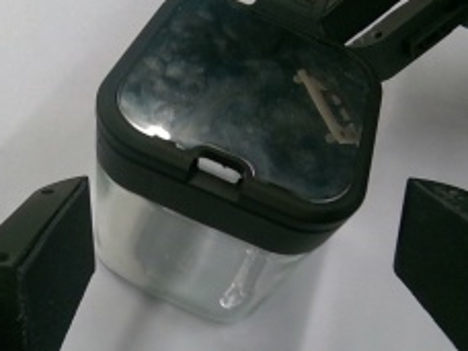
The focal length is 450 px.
- Give me the longest visible dimension of the container. A rough figure will do.
- It measures roughly 10 centimeters.
- Would the container make it through a 5 centimeters-wide passage? Answer yes or no.
- no
- What's the distance from my viewpoint to the container? A rough figure will do.
- Somewhere near 12 centimeters.
